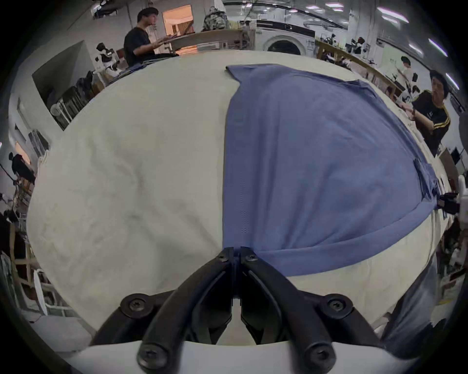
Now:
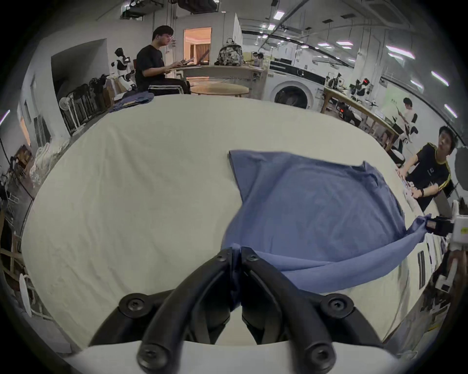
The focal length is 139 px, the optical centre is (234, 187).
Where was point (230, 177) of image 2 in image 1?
[228, 79]
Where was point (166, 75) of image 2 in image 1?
[155, 51]
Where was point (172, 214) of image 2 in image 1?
[175, 101]
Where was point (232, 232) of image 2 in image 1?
[235, 100]
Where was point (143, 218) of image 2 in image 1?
[147, 112]
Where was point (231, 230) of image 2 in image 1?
[234, 99]
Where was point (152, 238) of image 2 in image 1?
[155, 119]
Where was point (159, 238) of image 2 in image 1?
[161, 117]
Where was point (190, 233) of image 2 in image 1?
[193, 107]
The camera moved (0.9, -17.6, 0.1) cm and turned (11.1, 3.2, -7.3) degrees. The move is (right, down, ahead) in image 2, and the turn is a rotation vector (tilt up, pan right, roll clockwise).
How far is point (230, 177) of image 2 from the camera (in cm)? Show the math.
Same point in image 1: (228, 79)
Lens distortion: too large to triangulate
Estimated depth ≈ 29.8 cm
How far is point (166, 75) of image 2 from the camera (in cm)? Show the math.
Same point in image 1: (155, 51)
Lens distortion: too large to triangulate
Estimated depth ≈ 108.0 cm
